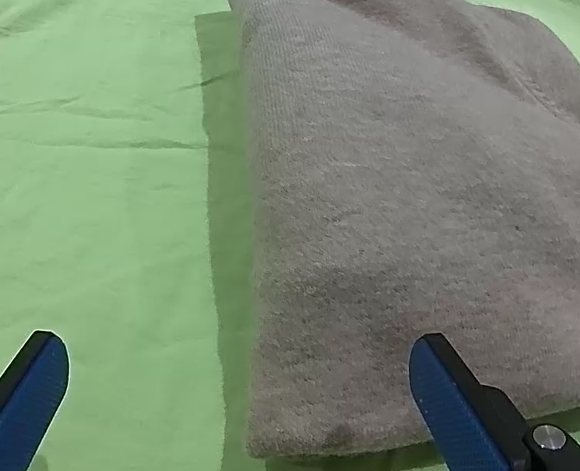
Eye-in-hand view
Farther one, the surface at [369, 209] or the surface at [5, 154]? In terms of distance to the camera, between the surface at [369, 209] and the surface at [5, 154] the larger belongs to the surface at [5, 154].
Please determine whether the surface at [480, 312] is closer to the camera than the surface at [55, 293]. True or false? True
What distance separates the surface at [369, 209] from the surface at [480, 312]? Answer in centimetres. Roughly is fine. The real-world distance between the surface at [369, 209] and the surface at [480, 312] is approximately 6 centimeters.
